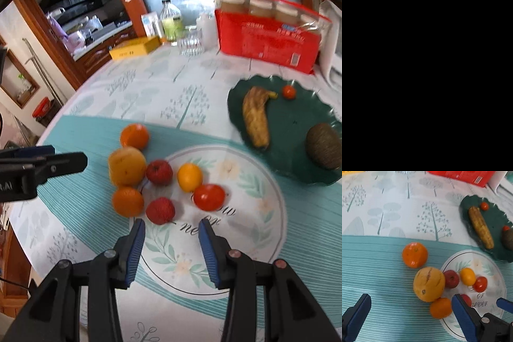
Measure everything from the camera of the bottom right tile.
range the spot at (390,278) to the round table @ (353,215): 0.19 meters
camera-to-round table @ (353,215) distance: 0.23 meters
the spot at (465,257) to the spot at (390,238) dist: 0.17 meters
